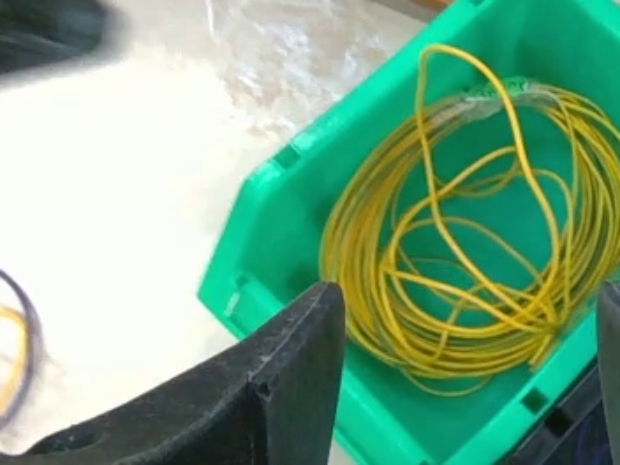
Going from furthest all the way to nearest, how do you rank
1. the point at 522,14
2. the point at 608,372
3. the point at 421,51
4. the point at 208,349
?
the point at 208,349
the point at 522,14
the point at 421,51
the point at 608,372

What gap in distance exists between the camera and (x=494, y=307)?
29.4 cm

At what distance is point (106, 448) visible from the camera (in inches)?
2.97

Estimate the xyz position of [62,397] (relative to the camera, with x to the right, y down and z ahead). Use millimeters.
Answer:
(-96, 66, 335)

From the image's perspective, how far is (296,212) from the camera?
0.283m

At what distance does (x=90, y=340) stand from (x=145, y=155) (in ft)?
0.269

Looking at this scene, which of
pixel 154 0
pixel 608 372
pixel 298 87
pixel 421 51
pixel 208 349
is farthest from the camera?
pixel 154 0

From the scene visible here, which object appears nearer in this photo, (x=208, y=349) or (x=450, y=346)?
(x=450, y=346)

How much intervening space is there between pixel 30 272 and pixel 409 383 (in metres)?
0.166

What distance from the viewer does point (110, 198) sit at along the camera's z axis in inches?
13.99

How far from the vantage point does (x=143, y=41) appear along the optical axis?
1.229ft

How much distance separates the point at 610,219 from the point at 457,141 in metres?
0.073

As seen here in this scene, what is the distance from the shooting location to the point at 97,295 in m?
0.345

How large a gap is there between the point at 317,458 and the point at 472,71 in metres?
0.204

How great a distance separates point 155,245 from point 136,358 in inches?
1.87

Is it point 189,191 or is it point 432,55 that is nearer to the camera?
point 432,55

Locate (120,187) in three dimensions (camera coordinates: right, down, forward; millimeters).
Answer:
(-79, -20, 356)

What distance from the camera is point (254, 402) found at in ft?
0.302

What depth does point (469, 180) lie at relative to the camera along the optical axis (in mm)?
327

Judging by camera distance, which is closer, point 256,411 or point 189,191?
point 256,411

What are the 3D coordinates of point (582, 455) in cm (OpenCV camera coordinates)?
(10.7, 8.9, 29.0)

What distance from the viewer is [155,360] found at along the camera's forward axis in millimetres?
333
